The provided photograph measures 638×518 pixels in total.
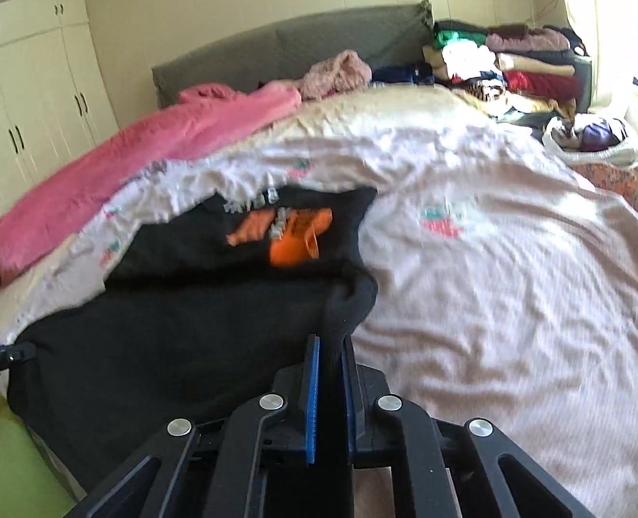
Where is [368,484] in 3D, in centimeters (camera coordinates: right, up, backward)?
(2.9, -13.8, -14.1)

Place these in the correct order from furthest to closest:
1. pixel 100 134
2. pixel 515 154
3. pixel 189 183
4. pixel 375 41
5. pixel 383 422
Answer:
pixel 100 134 → pixel 375 41 → pixel 189 183 → pixel 515 154 → pixel 383 422

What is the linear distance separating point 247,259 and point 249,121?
921mm

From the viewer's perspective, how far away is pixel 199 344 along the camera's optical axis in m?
0.248

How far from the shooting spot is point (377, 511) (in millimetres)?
127

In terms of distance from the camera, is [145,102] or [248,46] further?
[145,102]

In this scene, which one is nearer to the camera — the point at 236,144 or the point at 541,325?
the point at 541,325

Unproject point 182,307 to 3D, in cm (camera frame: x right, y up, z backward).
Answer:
(-14.8, -5.1, -29.3)

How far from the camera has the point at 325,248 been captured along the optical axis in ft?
1.021

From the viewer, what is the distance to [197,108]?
3.488 ft

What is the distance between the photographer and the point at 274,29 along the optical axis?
1.648m

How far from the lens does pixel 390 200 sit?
0.392m

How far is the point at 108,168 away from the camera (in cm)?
84.0

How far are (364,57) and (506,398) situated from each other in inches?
82.48

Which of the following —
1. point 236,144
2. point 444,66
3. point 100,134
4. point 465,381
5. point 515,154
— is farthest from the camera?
point 100,134

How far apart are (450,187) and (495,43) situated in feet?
5.114

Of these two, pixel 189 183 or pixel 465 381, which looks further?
pixel 189 183

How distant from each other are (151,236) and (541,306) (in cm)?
50.6

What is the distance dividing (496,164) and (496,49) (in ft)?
4.760

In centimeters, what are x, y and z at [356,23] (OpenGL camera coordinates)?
(23.9, 162.8, -154.5)

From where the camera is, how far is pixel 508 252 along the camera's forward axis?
0.261 meters

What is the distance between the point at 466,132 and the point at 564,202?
323 millimetres

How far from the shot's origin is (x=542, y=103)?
109.9cm
